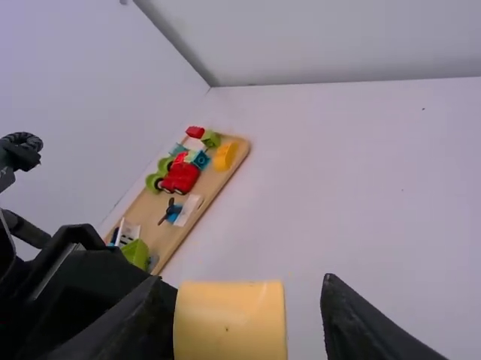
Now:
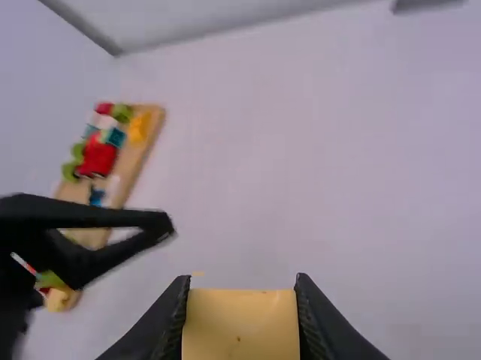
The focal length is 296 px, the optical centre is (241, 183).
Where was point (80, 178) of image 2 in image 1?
[160, 190]
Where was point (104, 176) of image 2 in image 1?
[183, 193]
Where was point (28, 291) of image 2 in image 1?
moved
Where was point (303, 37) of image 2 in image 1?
[406, 100]
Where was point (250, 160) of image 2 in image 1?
[333, 209]
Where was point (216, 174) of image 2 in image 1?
[295, 215]
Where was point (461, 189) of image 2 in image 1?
out of view
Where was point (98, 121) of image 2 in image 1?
[187, 142]
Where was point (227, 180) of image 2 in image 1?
[305, 223]
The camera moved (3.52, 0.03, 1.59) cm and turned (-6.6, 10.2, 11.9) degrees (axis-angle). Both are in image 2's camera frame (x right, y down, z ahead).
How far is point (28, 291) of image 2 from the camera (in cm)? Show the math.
Same point in image 1: it moved, so can't triangulate
Depth by eye ~ 15.6 cm
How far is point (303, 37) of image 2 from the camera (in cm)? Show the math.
Same point in image 1: (406, 100)
Lens distortion: small
Without the rotation = (406, 100) rotated by (6.6, -10.2, -11.9) degrees = (326, 43)
Shift in x = 326 - 303 = 23 px
Pixels from centre = 326 - 241 = 85 px
Depth = (focal length * move right - pixels from centre * move ahead) / shift = (296 * 3.52 - 85 * 1.59) / 23 = (1041.92 - 135.15) / 23 = 906.77 / 23 = 39.4 cm
